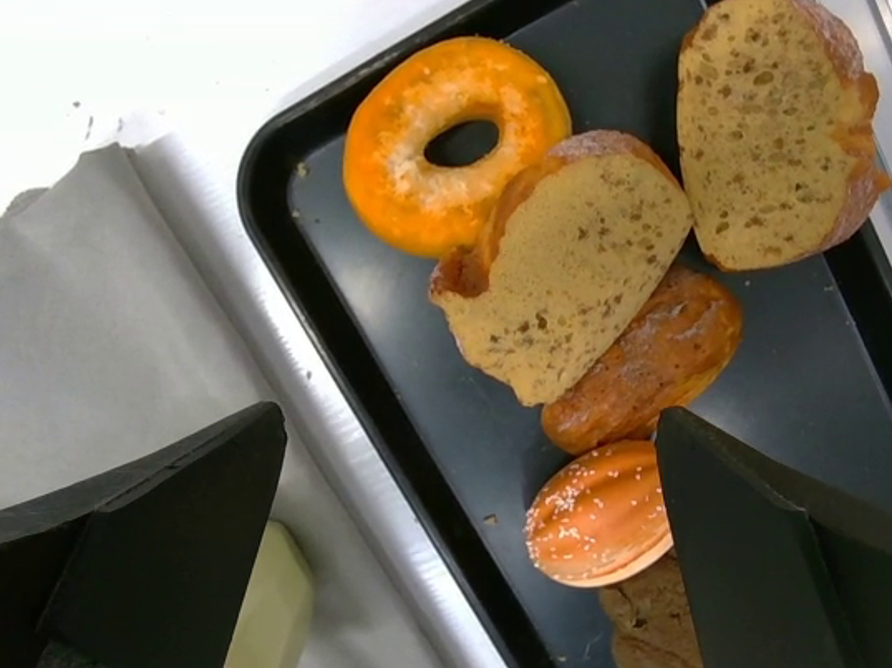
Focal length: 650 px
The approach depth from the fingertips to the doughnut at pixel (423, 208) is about thirteen centimetres.
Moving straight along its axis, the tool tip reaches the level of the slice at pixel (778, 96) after sixteen centimetres.
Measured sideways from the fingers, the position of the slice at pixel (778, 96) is twelve centimetres to the right.
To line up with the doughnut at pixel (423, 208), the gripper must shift left.
